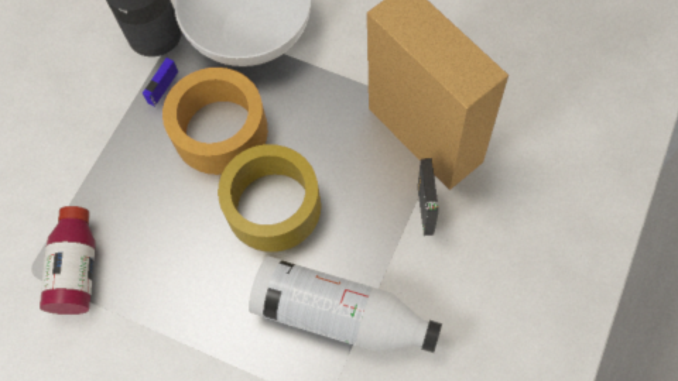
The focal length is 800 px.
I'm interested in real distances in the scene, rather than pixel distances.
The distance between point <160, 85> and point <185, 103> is 0.047 m.
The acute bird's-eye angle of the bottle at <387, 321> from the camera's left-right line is 18°.
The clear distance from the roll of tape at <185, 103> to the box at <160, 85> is 0.029 m.
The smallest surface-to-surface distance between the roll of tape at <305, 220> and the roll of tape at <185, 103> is 0.007 m.
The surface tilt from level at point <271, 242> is 88°.
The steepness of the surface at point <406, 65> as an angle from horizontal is 90°.
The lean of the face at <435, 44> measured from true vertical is 90°.
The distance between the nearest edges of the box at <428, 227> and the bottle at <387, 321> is 0.079 m.
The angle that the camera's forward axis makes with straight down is 23°.
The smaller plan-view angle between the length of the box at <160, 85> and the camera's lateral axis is 63°.
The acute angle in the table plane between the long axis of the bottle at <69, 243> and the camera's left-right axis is 89°.
